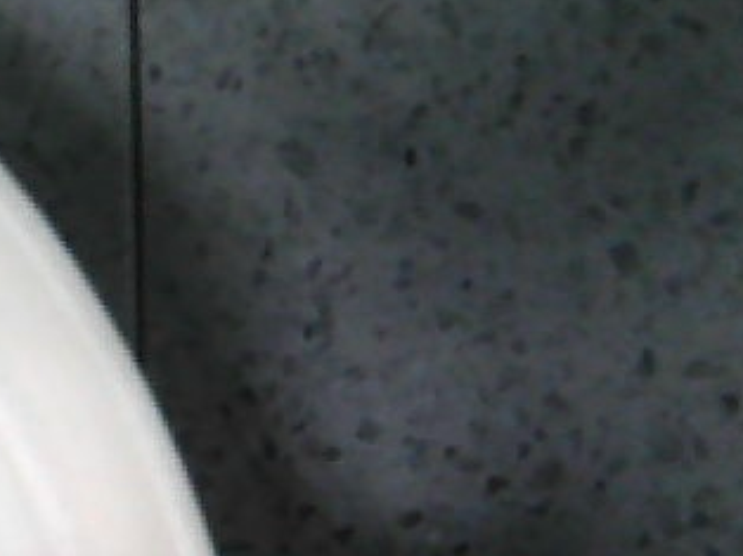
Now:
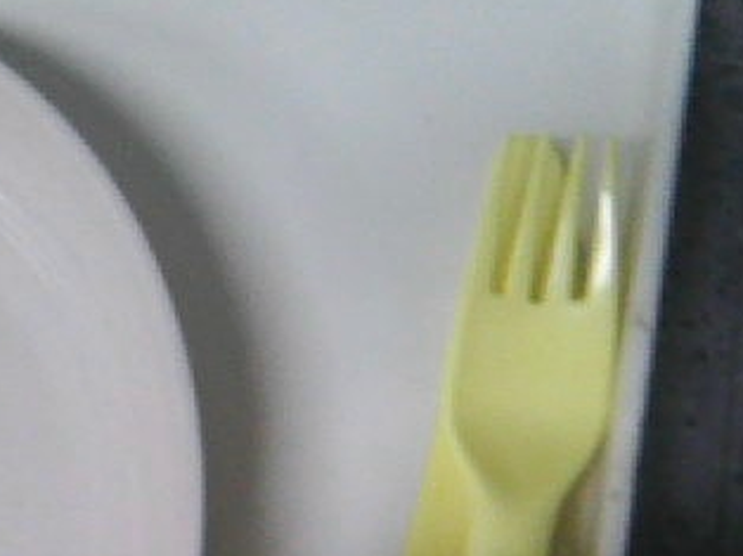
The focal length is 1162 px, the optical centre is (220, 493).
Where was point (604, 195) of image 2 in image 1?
out of view
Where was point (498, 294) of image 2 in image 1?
out of view
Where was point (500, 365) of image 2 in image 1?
out of view
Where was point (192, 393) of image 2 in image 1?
out of view
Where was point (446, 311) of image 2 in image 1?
out of view
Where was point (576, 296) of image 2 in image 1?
out of view
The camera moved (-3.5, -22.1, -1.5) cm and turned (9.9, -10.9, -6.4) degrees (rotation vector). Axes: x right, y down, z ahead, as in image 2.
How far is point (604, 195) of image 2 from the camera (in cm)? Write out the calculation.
In image 1: out of view, so can't triangulate
Depth ~ 17.5 cm
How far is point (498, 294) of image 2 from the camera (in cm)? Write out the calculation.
In image 1: out of view, so can't triangulate
Depth ~ 17.8 cm
